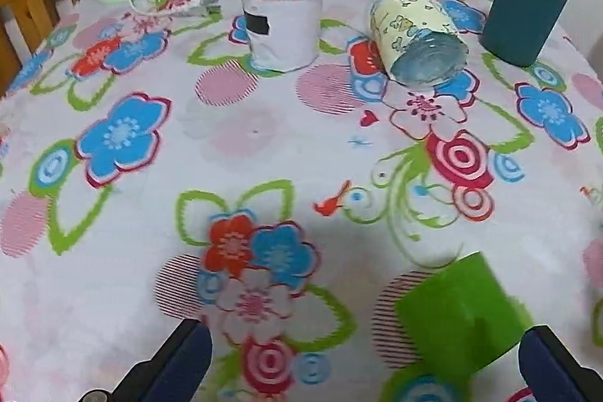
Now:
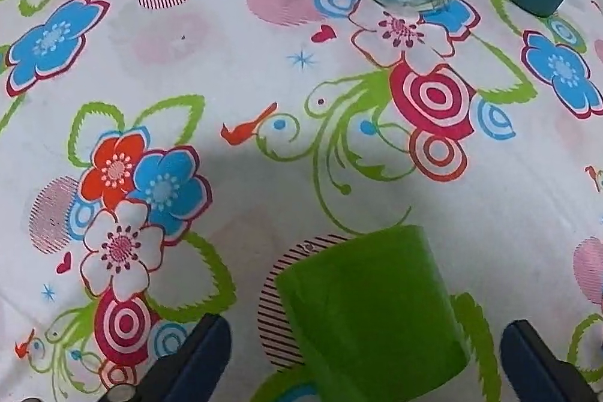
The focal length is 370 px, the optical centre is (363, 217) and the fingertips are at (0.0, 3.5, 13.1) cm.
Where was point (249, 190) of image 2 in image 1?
[347, 248]
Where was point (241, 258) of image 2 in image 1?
[353, 297]
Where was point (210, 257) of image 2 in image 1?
[330, 300]
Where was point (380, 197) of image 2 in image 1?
[440, 239]
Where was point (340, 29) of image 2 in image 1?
[379, 112]
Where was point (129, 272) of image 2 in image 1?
[267, 322]
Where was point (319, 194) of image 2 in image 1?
[398, 244]
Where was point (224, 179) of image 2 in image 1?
[326, 243]
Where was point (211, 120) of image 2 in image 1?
[303, 199]
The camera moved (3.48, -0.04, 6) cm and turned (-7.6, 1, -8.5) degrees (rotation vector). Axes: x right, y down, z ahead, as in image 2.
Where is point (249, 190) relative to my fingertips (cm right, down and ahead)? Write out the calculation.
In image 1: (347, 248)
Lens distortion: small
With the camera's turn undone = (347, 248) rotated by (7.6, -1, 8.5) degrees = (340, 196)
Disparity in x = 340 - 249 = 91 px
Pixels from centre = 340 - 363 = -23 px
Depth = (focal length * move right - pixels from centre * move ahead) / disparity = (370 * 3.48 - (-23) * 6) / 91 = (1287.6 - (-138)) / 91 = 1425.6 / 91 = 15.7 cm
Right of the camera ≈ -5.0 cm
Down from the camera ≈ -1.2 cm
From the fingertips = (right, down, depth) - fingertips = (-5.0, -1.2, 15.7) - (0.0, 3.5, 13.1) = (-5.0, -4.7, 2.6) cm
Is that point where the fingertips would close? no
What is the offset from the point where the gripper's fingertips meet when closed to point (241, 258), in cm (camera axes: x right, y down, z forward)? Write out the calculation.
In image 1: (353, 297)
Lens distortion: small
With the camera's turn undone = (353, 297) rotated by (7.6, -1, 8.5) degrees = (339, 244)
Disparity in x = 339 - 241 = 98 px
Pixels from centre = 339 - 363 = -24 px
Depth = (focal length * move right - pixels from centre * move ahead) / disparity = (370 * 3.48 - (-24) * 6) / 98 = (1287.6 - (-144)) / 98 = 1431.6 / 98 = 14.6 cm
Right of the camera ≈ -5.0 cm
Down from the camera ≈ 1.7 cm
From the fingertips = (right, down, depth) - fingertips = (-5.0, 1.7, 14.6) - (0.0, 3.5, 13.1) = (-5.0, -1.8, 1.5) cm
Is that point where the fingertips would close? no
